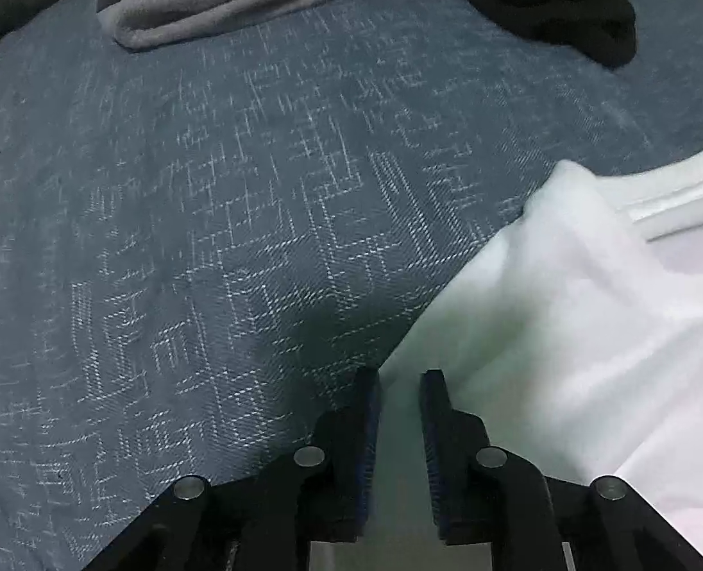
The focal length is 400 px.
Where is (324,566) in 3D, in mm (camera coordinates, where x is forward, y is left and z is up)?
(96, 10, -83)

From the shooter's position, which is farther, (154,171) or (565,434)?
(154,171)

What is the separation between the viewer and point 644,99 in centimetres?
16.4

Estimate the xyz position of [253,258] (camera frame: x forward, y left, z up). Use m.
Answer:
(0.141, 0.036, 0.009)

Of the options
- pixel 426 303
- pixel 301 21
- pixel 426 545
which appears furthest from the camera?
pixel 301 21

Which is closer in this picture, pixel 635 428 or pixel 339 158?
pixel 635 428

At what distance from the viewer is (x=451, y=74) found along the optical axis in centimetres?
17.2

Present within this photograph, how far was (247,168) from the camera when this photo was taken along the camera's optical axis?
0.158m

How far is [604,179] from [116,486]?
8.88 inches

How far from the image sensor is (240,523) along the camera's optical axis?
6.7 centimetres

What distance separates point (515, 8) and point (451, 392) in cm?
22.9

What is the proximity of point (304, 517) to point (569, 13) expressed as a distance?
28.1cm

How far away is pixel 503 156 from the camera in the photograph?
0.151 meters

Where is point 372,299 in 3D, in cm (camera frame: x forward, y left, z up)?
(13.2, -0.7, -0.5)

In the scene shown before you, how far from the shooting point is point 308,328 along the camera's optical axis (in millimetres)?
130

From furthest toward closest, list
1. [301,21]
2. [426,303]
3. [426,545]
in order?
[301,21]
[426,303]
[426,545]

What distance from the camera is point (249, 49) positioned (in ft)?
0.636

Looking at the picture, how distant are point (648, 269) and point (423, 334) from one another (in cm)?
8.5

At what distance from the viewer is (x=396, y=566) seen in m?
0.094

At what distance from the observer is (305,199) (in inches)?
5.87

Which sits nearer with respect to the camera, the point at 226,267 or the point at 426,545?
the point at 426,545

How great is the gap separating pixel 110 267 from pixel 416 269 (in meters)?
0.126

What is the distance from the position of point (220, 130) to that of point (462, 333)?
139 millimetres
